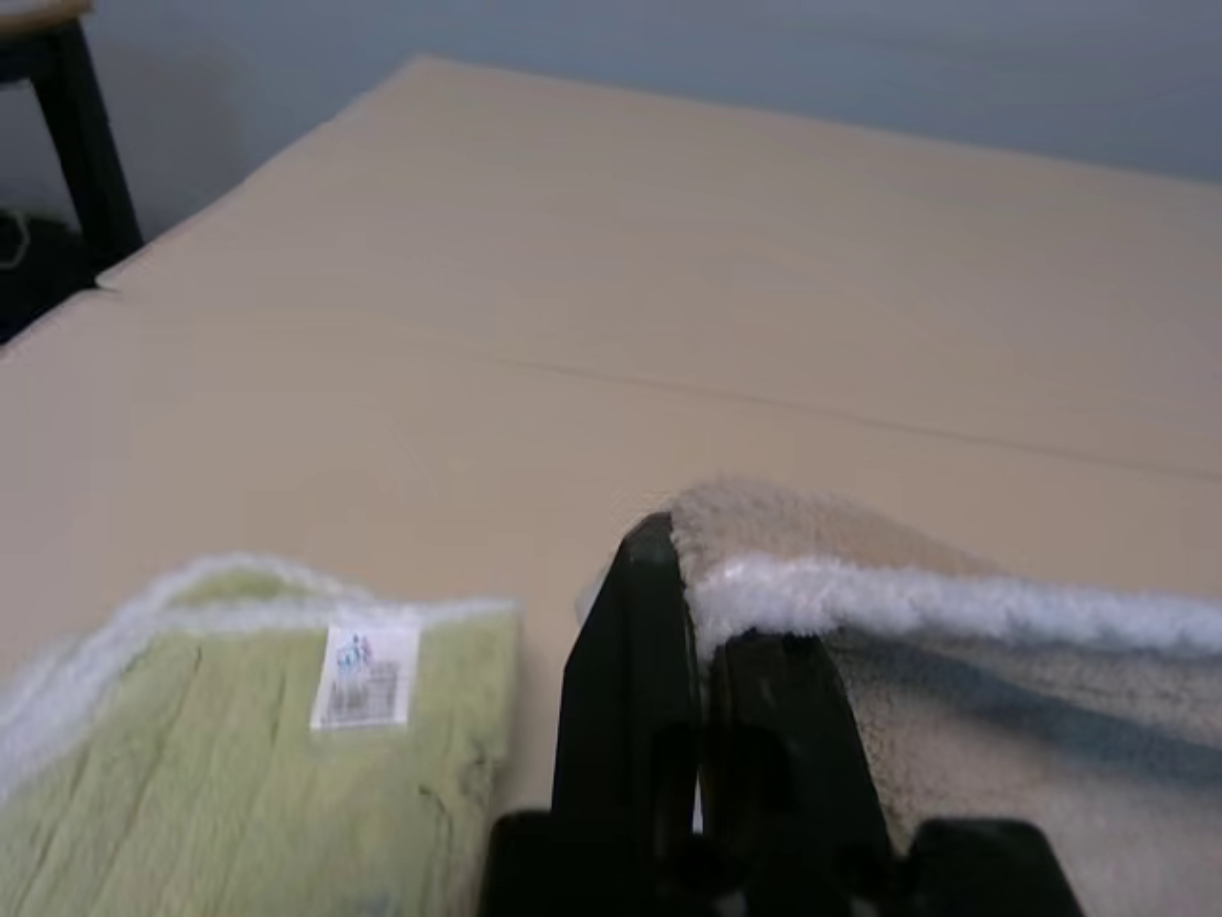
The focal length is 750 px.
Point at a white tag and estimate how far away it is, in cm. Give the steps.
Location: (371, 660)
Opposite edges: (321, 677), (413, 677)
Span in the image = 413 - 321 = 92 px
Physical span ~ 2.3 cm
Distance = focal length * physical span / span in the image = 750 * 2.3 / 92 = 18.7 cm
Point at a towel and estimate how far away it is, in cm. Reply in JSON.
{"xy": [172, 784], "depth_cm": 16.9}
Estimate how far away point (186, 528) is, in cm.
27.0
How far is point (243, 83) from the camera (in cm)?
115.8
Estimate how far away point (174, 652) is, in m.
0.195
